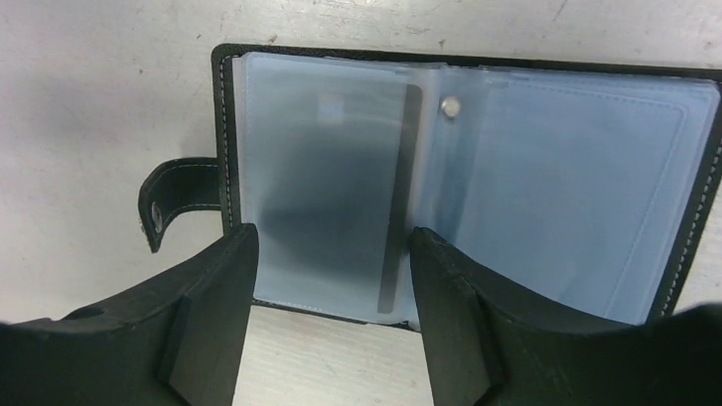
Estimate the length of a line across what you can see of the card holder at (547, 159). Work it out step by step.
Physical span: about 16.1 cm
Opposite edges: (217, 180), (709, 205)
Span in the image = sqrt((709 - 217)^2 + (205 - 180)^2) = 493 px
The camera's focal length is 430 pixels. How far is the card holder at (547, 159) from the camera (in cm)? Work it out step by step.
Depth = focal length * physical span / span in the image = 430 * 16.1 / 493 = 14.0 cm
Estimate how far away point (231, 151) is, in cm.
15.5
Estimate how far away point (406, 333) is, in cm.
17.3
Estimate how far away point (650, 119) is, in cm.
12.3
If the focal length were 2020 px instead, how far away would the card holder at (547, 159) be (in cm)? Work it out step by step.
Depth = focal length * physical span / span in the image = 2020 * 16.1 / 493 = 66.0 cm
